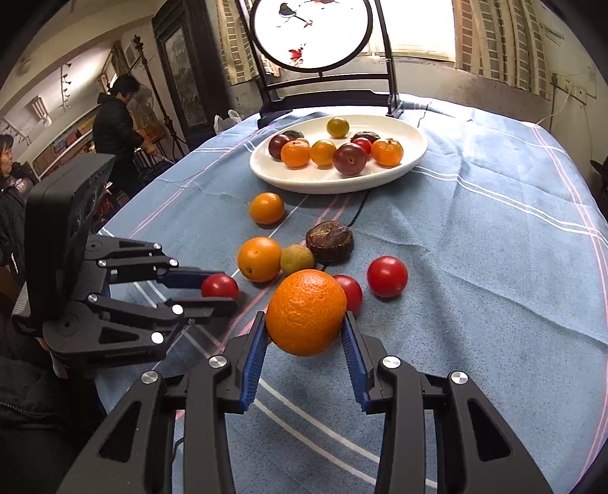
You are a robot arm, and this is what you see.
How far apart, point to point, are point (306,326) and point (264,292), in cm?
9.3

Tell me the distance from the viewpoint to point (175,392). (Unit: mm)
61

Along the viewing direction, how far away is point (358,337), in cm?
9.3

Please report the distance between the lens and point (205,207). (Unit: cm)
30.8

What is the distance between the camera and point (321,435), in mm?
111

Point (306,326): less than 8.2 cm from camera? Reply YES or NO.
NO

